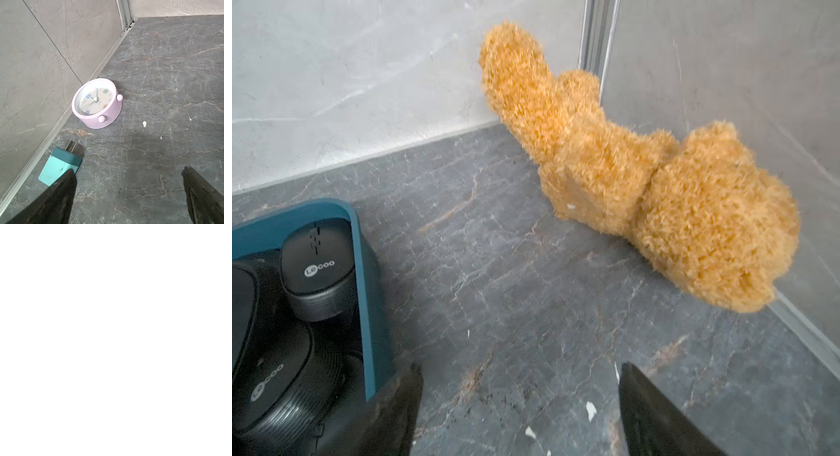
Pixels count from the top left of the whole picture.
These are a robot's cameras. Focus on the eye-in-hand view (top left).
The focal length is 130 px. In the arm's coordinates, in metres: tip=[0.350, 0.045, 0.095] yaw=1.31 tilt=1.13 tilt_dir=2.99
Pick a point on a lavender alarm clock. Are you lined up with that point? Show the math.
Lavender alarm clock: at (96, 103)
Going straight down, the gripper lands at: (143, 190)
Offset right in the image ≈ -0.076 m
Offset up in the image ≈ 0.128 m
Image right, in the arm's axes = (cos(yaw), sin(yaw)) = (cos(1.31), sin(1.31)) = (0.258, 0.966)
Image up, in the arm's axes = (-sin(yaw), cos(yaw)) = (-0.966, 0.258)
Move = offset right × image right + offset up × image up = -0.076 × (0.258, 0.966) + 0.128 × (-0.966, 0.258) = (-0.143, -0.040) m
Target = tip + move = (0.350, 0.045) + (-0.143, -0.040) = (0.207, 0.005) m
Distance to move = √((-0.143)² + (-0.040)²) = 0.148 m
Lined up (within 0.02 m)? 0.148 ≥ 0.02, so no
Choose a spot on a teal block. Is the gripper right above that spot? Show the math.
Teal block: at (59, 166)
Going straight down, the gripper lands at: (143, 190)
Offset right in the image ≈ -0.116 m
Offset up in the image ≈ 0.027 m
Image right, in the arm's axes = (cos(yaw), sin(yaw)) = (cos(1.31), sin(1.31)) = (0.258, 0.966)
Image up, in the arm's axes = (-sin(yaw), cos(yaw)) = (-0.966, 0.258)
Move = offset right × image right + offset up × image up = -0.116 × (0.258, 0.966) + 0.027 × (-0.966, 0.258) = (-0.056, -0.105) m
Target = tip + move = (0.350, 0.045) + (-0.056, -0.105) = (0.294, -0.060) m
Distance to move = √((-0.056)² + (-0.105)²) = 0.119 m
Lined up (within 0.02 m)? 0.119 ≥ 0.02, so no
